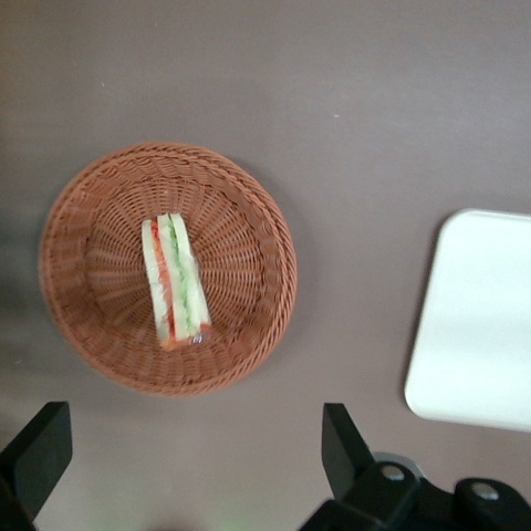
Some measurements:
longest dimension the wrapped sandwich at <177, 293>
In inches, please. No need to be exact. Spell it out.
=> Six inches.
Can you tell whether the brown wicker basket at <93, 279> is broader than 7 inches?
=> Yes.
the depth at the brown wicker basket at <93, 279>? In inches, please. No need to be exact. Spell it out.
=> Twenty-one inches.
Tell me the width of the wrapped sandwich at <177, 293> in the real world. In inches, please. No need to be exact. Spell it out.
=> Two inches.
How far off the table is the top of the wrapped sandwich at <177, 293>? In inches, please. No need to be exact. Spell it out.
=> Five inches.
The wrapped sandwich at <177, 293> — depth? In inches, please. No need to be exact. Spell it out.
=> Seventeen inches.
